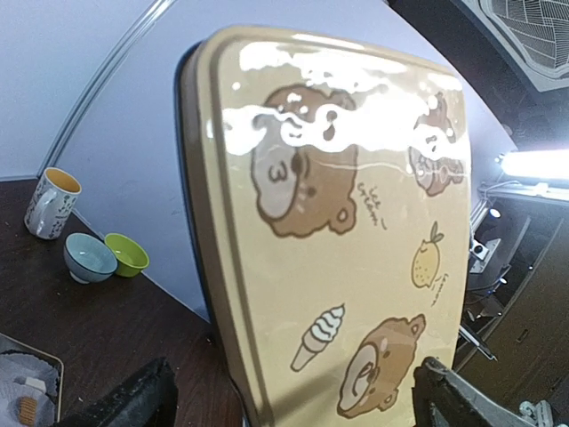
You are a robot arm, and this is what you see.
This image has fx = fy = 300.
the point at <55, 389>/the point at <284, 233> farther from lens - The point at <55, 389>
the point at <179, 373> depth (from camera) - 45 cm
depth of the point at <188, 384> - 44 cm
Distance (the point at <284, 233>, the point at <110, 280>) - 60 cm
